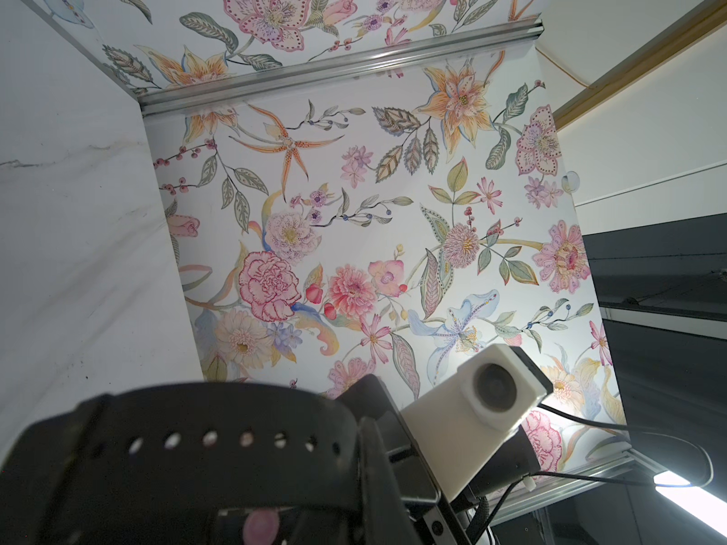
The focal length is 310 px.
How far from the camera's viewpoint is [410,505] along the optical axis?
137 mm

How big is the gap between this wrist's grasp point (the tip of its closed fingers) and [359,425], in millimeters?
9

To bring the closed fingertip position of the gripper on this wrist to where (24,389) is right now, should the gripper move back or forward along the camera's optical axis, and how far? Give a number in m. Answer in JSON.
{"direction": "forward", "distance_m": 0.185}

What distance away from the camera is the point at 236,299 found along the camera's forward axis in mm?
691

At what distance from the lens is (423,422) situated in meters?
0.179

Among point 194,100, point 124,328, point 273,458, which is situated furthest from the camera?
point 194,100

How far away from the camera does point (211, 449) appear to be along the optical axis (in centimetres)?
6.5

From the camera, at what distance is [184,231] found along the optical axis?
2.238 feet

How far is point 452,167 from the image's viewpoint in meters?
0.751

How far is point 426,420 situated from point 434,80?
79.1 cm

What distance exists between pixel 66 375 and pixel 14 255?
0.123 meters

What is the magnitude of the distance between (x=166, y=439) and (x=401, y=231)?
2.277 feet

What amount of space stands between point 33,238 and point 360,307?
0.536 meters

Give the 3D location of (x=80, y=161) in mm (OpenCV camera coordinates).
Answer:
(-380, -141, 409)

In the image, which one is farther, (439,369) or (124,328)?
(439,369)

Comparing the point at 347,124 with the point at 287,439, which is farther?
the point at 347,124

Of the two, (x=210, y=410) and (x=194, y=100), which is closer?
(x=210, y=410)

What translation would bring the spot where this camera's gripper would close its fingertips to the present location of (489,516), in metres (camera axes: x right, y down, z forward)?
(0.088, 0.113, 0.123)

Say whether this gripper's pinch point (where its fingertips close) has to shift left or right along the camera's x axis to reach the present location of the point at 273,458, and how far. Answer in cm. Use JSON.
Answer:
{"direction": "left", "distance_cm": 2.0}

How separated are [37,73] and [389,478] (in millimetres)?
574

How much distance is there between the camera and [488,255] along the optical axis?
29.70 inches

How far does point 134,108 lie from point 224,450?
0.735 metres

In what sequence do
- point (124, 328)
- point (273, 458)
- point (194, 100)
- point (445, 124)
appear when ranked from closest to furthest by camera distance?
point (273, 458), point (124, 328), point (194, 100), point (445, 124)

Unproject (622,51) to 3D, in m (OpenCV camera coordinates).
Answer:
(1.330, -1.066, 1.539)

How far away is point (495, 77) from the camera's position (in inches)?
30.07

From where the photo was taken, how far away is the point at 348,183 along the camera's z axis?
72.3 centimetres

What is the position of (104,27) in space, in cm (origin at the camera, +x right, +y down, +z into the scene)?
(-42.7, -37.8, 49.6)
